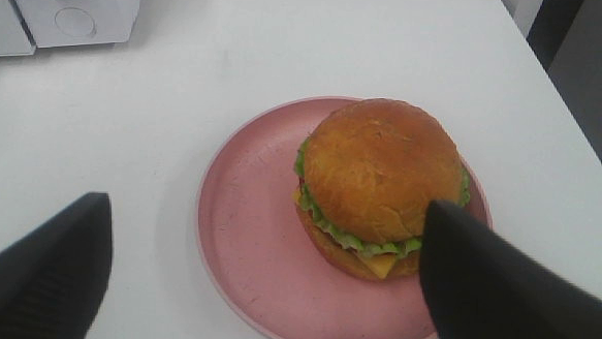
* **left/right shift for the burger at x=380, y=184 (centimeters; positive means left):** -6.8
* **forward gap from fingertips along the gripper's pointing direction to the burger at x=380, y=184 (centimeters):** 16.8
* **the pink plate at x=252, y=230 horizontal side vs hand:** left
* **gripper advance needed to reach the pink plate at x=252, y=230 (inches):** 9.0
